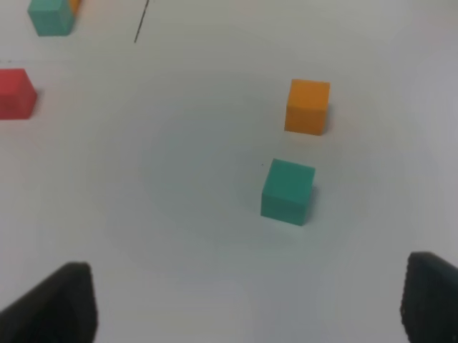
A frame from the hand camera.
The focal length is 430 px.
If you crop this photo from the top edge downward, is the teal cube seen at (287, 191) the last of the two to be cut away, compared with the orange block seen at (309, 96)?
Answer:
yes
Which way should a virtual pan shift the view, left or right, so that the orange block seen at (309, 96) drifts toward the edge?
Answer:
left
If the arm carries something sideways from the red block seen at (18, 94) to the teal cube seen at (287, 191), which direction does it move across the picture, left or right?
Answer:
right
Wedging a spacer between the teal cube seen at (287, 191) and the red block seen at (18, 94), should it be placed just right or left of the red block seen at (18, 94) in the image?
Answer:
right
